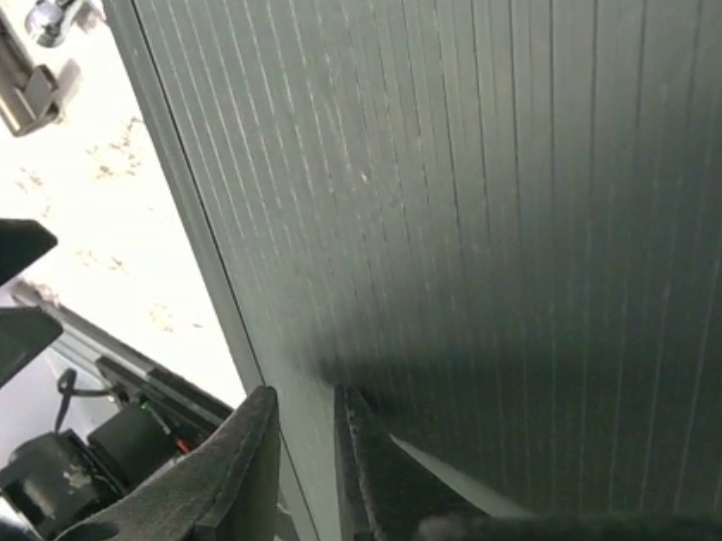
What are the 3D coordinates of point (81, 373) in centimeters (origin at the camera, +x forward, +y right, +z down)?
(65.0, -27.6, 10.1)

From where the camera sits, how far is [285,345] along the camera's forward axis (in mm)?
153

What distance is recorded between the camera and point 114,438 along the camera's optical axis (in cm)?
54.2

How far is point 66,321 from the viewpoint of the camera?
625 millimetres

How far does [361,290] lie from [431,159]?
3.4 centimetres

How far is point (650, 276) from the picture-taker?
0.085 metres

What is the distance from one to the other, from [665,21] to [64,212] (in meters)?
0.477

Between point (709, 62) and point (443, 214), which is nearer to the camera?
point (709, 62)

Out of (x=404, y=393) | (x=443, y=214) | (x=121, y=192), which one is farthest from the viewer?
(x=121, y=192)

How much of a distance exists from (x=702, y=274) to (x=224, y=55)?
0.276 ft

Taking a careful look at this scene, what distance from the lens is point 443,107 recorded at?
0.307 ft

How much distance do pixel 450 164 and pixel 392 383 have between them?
0.051 m

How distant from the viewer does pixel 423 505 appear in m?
0.078

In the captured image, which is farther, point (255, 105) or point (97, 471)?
point (97, 471)

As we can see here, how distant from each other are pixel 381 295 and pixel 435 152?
0.032 meters

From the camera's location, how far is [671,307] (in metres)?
0.085

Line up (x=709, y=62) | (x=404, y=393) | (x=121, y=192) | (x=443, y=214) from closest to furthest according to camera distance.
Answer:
(x=709, y=62) < (x=443, y=214) < (x=404, y=393) < (x=121, y=192)

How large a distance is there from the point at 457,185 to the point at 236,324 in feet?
0.275

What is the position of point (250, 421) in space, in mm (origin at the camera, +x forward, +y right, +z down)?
(120, -20, 27)

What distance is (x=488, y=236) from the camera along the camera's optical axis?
0.099 m

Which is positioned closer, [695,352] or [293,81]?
[695,352]

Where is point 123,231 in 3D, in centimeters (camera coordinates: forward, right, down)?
(42.9, -15.2, -2.5)

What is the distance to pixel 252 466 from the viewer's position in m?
0.105
